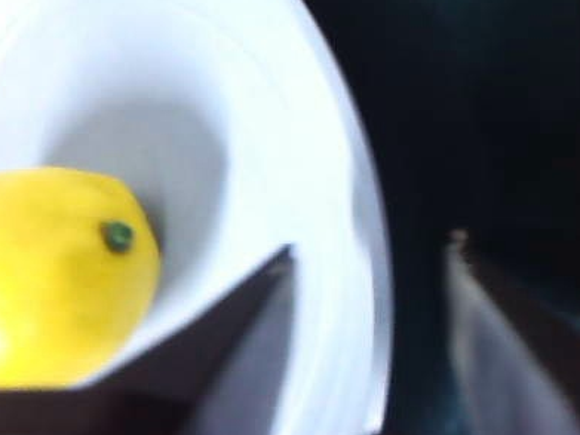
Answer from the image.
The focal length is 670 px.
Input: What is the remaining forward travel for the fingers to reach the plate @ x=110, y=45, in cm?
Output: Still 7.0 centimetres.
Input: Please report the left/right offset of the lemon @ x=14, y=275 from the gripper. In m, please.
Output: Should be 0.073 metres left.
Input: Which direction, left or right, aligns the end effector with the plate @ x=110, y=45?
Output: Left, no doubt.
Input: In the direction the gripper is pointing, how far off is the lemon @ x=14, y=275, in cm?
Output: 1.1 centimetres forward.
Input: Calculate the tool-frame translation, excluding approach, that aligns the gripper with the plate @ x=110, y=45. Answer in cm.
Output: Move 7.1 centimetres left and 2.9 centimetres up.
